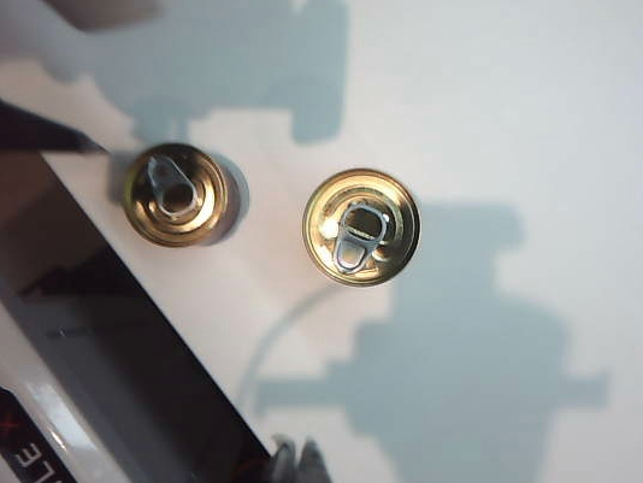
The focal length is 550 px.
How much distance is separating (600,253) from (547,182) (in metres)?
0.051

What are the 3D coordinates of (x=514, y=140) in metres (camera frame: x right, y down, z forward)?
(0.111, -0.058, 0.310)

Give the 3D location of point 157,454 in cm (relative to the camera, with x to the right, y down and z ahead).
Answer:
(-17.8, 23.2, 61.1)

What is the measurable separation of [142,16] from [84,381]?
1.337 feet

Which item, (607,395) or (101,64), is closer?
(607,395)

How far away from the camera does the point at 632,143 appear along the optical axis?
0.304 meters

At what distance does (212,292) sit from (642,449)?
0.867 feet

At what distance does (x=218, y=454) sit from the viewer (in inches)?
29.82

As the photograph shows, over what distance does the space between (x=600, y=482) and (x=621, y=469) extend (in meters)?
0.015

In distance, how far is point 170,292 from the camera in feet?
1.079

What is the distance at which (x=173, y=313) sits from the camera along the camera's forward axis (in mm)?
329

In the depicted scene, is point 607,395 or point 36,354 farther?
point 36,354

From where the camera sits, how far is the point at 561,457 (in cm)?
31.0

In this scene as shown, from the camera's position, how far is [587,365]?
308mm

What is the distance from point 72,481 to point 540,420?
27.7cm

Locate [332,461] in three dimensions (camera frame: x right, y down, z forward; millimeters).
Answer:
(7, 129, 322)

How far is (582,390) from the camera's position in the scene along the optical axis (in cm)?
30.9

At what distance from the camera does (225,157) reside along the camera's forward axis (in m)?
0.324

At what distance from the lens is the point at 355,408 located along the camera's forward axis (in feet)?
1.051

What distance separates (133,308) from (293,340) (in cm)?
62.4

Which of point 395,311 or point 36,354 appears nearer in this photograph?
point 395,311
